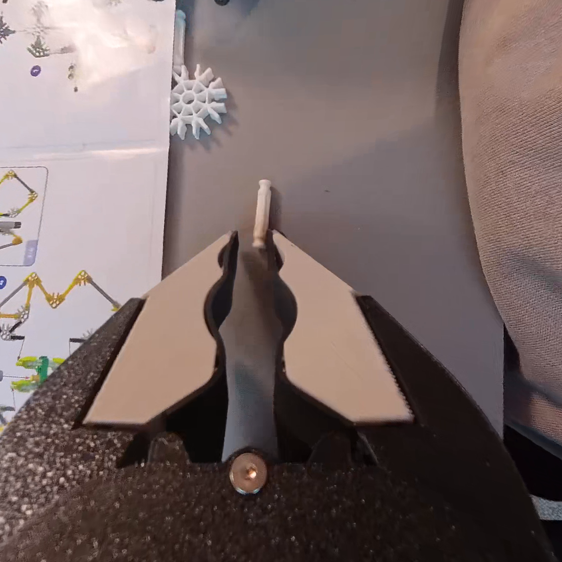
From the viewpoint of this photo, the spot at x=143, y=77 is 16.5 cm away.
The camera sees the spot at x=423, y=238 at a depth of 15.4 cm.
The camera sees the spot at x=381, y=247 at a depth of 15.4 cm.
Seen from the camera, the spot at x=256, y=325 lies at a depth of 15.4 cm.
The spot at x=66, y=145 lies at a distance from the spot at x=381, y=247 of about 17.4 cm.
